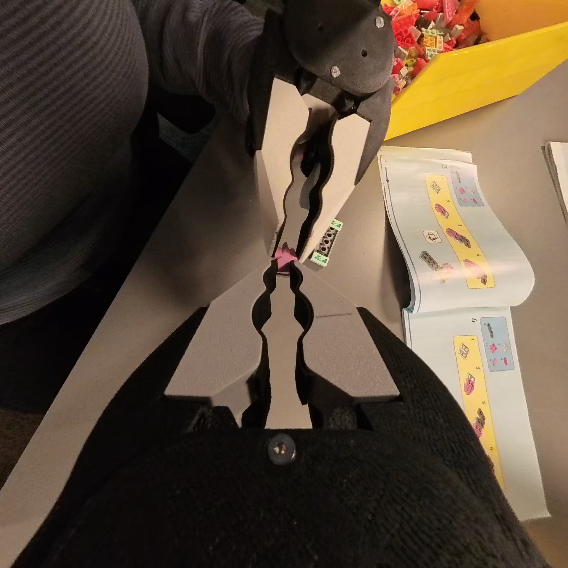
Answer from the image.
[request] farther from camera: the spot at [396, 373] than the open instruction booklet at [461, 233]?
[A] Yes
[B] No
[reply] B
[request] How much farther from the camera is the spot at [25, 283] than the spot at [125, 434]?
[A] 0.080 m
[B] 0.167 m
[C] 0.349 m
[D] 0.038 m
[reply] B
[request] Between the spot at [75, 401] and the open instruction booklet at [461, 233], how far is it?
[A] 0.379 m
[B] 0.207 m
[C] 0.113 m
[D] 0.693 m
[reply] A
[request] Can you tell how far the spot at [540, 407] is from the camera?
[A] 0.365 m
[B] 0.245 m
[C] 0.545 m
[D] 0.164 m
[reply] B
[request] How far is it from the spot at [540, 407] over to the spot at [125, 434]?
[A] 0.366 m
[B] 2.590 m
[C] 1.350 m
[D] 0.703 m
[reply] A
